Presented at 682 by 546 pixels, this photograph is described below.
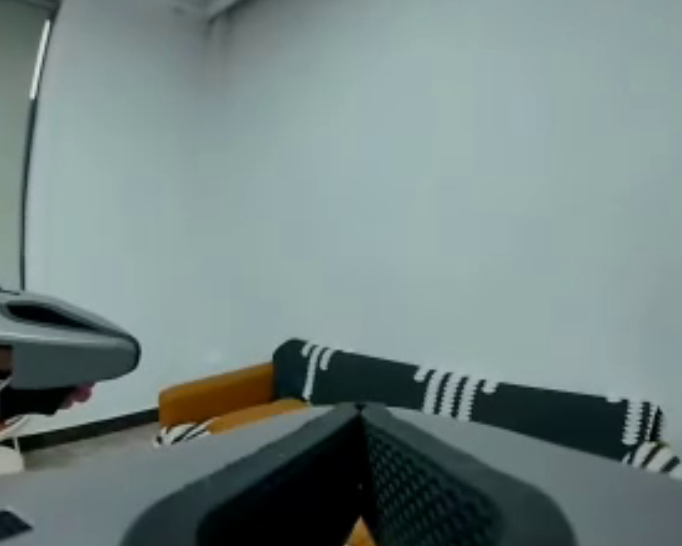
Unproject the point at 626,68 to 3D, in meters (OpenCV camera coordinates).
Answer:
(0.860, -0.592, 0.842)

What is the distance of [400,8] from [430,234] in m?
0.977

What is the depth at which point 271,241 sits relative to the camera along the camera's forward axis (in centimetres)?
191.3

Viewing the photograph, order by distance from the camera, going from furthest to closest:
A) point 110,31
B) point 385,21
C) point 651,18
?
point 110,31 → point 385,21 → point 651,18

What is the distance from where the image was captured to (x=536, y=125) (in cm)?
105.0

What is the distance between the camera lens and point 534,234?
1.099 meters

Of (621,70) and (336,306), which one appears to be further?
(336,306)

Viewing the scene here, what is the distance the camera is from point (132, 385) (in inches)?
79.47

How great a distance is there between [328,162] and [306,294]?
61.9 cm

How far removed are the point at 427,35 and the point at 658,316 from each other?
1.275 meters

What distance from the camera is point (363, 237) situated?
1.537 metres

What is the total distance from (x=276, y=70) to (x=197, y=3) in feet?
2.783

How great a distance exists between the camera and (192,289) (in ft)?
7.445

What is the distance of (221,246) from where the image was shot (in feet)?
7.225

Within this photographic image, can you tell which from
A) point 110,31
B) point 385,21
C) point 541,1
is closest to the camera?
point 541,1

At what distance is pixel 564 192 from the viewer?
1.022 metres

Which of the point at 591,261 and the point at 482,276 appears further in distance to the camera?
the point at 482,276

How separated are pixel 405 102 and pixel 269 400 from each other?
4.766ft

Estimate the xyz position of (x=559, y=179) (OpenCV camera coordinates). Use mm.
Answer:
(678, -275, 1028)

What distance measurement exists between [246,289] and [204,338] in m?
0.583

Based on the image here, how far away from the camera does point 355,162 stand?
1538 mm

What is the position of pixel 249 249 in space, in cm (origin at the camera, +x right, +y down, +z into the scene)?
(-50.3, -12.3, 202.9)
